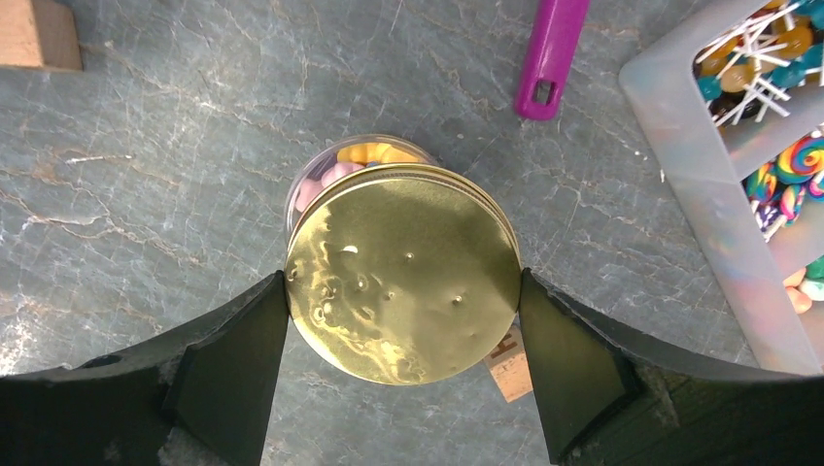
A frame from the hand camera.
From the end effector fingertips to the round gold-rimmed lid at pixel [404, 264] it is 11 mm.
